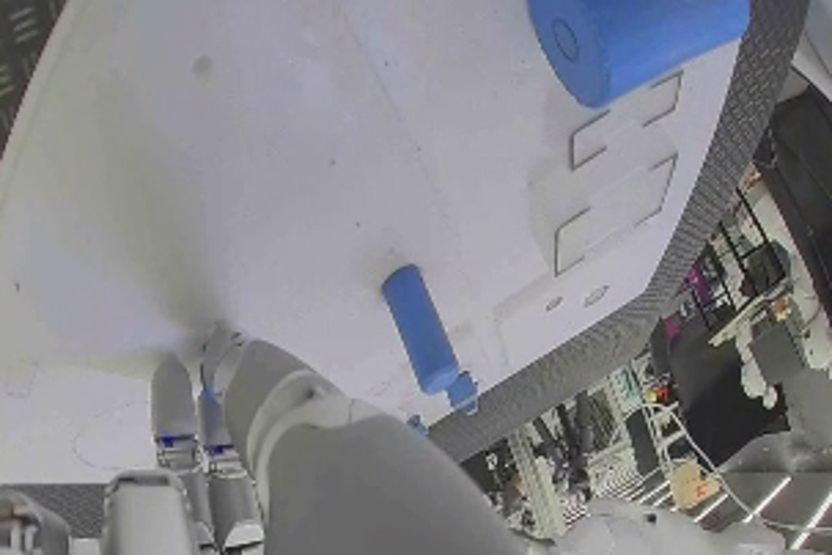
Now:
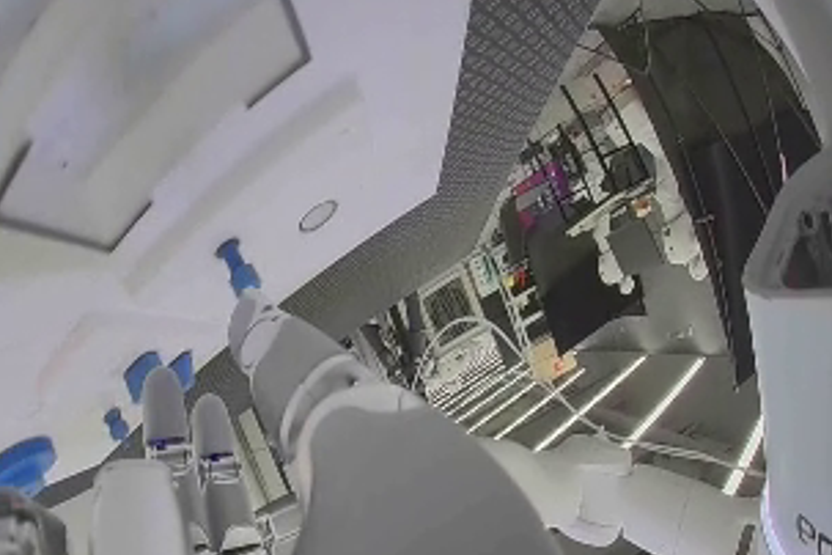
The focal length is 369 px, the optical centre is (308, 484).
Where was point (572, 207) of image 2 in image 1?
[714, 314]
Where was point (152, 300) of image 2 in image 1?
[501, 329]
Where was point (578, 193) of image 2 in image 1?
[718, 299]
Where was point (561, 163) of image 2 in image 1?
[701, 268]
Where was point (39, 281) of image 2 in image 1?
[486, 280]
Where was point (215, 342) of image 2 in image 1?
[488, 387]
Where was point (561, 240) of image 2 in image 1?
[704, 350]
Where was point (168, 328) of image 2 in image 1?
[488, 357]
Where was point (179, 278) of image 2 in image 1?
[522, 318]
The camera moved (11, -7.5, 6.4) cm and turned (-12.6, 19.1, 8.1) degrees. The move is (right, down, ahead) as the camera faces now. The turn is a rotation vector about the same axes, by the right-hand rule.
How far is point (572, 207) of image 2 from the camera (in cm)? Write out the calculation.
Same point in image 1: (714, 314)
Lens distortion: too large to triangulate
Depth by eye ≈ 174.1 cm
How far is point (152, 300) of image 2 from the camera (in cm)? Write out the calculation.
Same point in image 1: (501, 329)
Lens distortion: too large to triangulate
Depth by eye ≈ 15.6 cm
